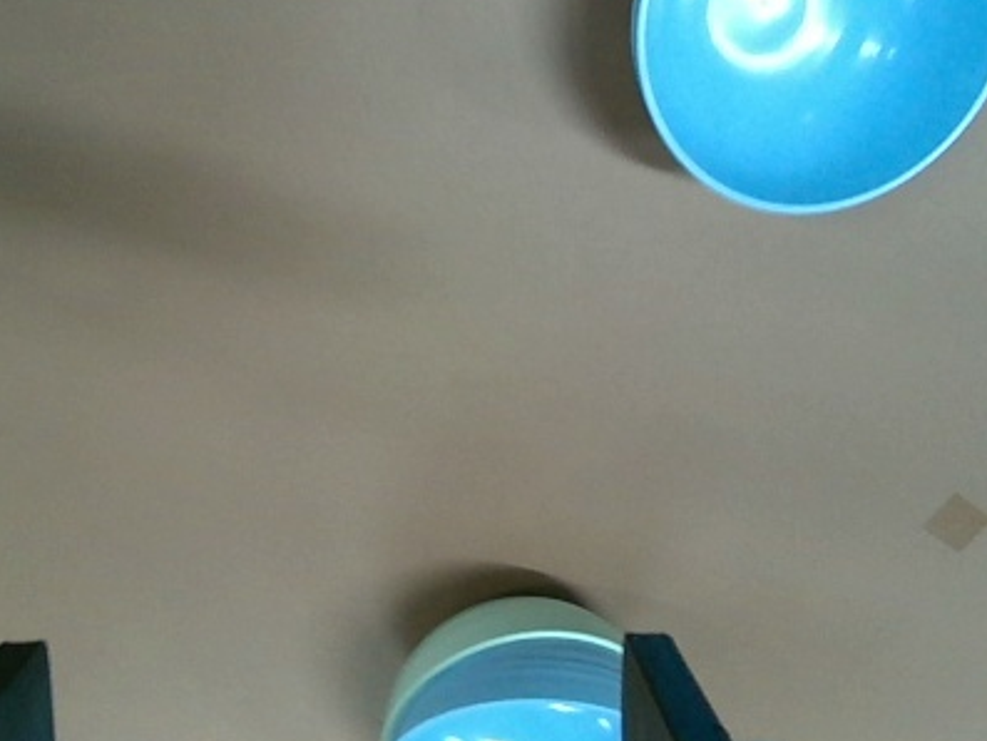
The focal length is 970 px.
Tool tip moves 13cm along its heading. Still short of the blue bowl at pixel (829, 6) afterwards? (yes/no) yes
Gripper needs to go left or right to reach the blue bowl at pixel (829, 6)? right
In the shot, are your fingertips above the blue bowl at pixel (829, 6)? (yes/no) no
